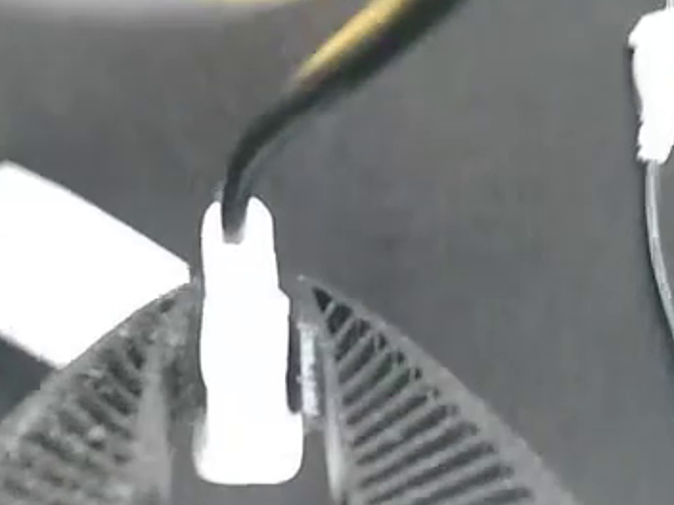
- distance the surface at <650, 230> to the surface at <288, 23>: 0.124 metres.
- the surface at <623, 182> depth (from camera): 0.266 metres.
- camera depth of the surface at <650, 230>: 0.265 metres.
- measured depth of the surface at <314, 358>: 0.115 metres.
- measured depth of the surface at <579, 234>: 0.257 metres.
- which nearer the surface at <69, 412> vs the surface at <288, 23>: The surface at <69, 412>.
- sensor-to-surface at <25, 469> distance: 0.091 metres.
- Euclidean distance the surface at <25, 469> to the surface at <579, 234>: 0.197 metres.
